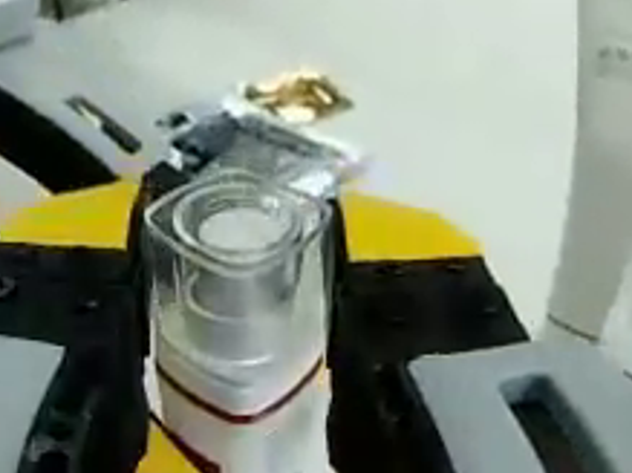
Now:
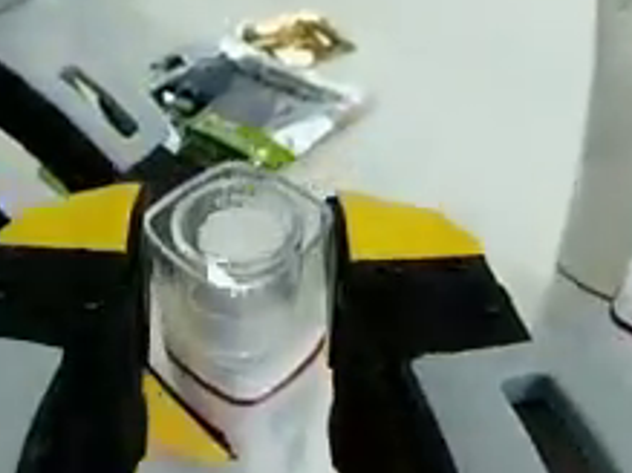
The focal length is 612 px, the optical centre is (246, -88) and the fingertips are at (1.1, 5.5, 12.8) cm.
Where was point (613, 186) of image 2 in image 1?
[592, 241]
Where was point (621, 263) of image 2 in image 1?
[602, 310]
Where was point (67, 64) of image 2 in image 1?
[71, 94]
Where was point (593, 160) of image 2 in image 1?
[576, 211]
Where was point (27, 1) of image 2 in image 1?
[29, 42]
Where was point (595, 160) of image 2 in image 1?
[578, 213]
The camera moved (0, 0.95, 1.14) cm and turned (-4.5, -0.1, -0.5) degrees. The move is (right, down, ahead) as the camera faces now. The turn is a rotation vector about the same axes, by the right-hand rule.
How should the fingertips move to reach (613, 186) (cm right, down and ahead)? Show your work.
Match in image 1: (592, 241)
Lens distortion: too large to triangulate
Depth by eye ≈ 14.1 cm
Right of the camera ≈ 10.6 cm
Down from the camera ≈ 8.0 cm
From the fingertips = (right, down, depth) - fingertips = (10.6, 8.0, 14.1) - (1.1, 5.5, 12.8) = (9.5, 2.5, 1.3) cm
Between the fingers? no
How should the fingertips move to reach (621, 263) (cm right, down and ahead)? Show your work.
Match in image 1: (602, 310)
Lens distortion: too large to triangulate
Depth by eye ≈ 13.8 cm
Right of the camera ≈ 11.5 cm
Down from the camera ≈ 10.8 cm
From the fingertips = (right, down, depth) - fingertips = (11.5, 10.8, 13.8) - (1.1, 5.5, 12.8) = (10.4, 5.3, 1.0) cm
Between the fingers? no
